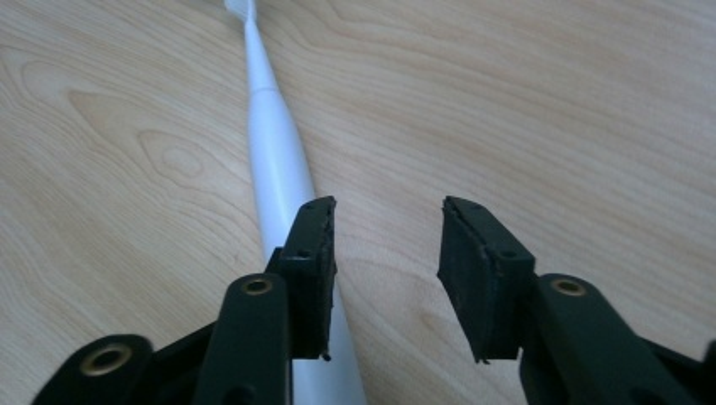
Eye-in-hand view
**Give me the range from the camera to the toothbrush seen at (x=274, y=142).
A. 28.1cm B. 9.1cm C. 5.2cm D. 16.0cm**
D. 16.0cm

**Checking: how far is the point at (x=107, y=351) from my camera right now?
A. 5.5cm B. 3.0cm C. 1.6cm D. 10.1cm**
A. 5.5cm

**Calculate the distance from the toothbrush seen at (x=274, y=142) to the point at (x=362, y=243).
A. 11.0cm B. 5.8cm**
B. 5.8cm

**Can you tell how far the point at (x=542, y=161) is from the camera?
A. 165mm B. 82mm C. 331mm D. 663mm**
A. 165mm

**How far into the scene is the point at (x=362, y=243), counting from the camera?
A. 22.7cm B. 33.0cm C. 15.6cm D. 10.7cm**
C. 15.6cm

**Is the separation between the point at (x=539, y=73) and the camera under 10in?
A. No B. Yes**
B. Yes

